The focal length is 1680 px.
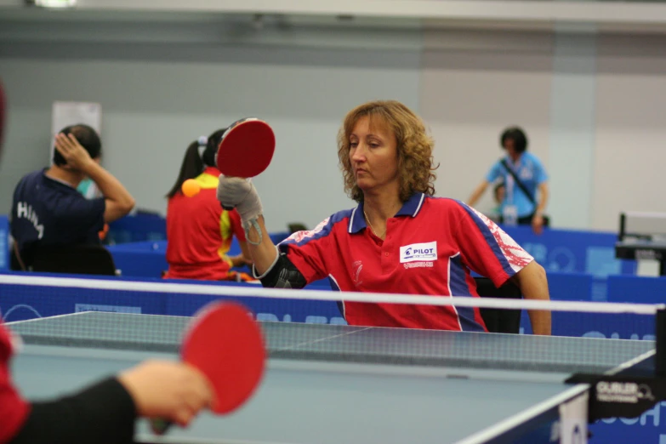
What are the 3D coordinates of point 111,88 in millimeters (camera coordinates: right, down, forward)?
(-2709, -1635, 20525)

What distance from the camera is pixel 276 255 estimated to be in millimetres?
4883

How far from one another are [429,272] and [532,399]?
1.72 metres

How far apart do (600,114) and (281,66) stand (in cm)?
379

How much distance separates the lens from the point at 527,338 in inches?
169

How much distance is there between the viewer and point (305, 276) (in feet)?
16.3

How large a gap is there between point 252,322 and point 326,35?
17.4 metres

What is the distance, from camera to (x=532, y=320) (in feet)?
16.2

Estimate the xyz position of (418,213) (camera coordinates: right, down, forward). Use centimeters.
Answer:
(25, -3, 494)

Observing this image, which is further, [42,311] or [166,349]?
[42,311]

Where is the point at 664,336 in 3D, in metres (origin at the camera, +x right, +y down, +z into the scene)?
(0.66, 0.23, 3.36)

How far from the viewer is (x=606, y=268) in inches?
523

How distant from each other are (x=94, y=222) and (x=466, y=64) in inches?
455

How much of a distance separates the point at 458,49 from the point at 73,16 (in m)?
4.58

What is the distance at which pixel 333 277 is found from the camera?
5.02m

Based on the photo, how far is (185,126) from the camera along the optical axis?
20.3m

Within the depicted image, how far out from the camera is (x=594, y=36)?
61.5 feet

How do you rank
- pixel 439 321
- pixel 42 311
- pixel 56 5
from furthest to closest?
1. pixel 56 5
2. pixel 42 311
3. pixel 439 321

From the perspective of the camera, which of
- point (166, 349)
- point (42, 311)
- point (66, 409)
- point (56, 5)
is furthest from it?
point (56, 5)

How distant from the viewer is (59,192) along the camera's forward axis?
26.2ft

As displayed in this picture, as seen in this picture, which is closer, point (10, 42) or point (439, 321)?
point (439, 321)

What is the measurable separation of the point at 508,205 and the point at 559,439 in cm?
1372

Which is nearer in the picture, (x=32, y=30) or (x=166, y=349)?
(x=166, y=349)
